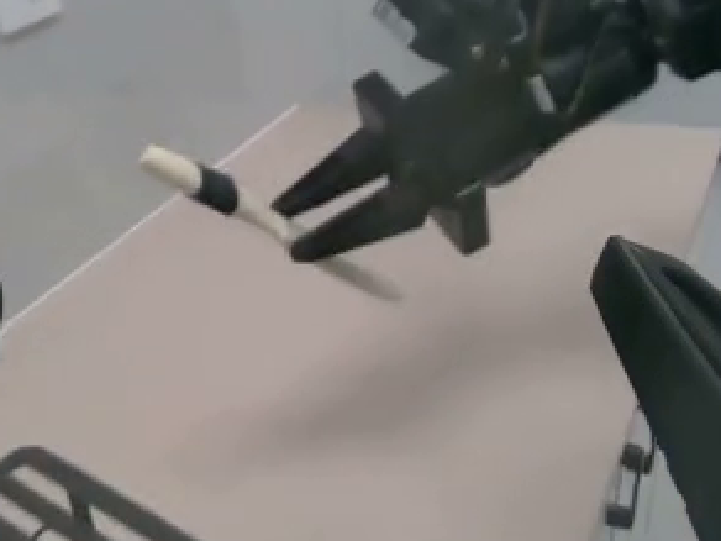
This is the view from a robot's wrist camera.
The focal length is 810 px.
Point (87, 90) is how far from the camera? Roughly is fine.
32 inches
what is distance of point (309, 537) to the camera
Roughly is fine.
20 inches
How far back from the lens is point (467, 85)? Roughly is fine.
18 inches
Depth reading at point (623, 45)? Roughly is fine.
19 inches
Which is at a greater distance from the camera, point (583, 203) or point (588, 356)?
point (583, 203)
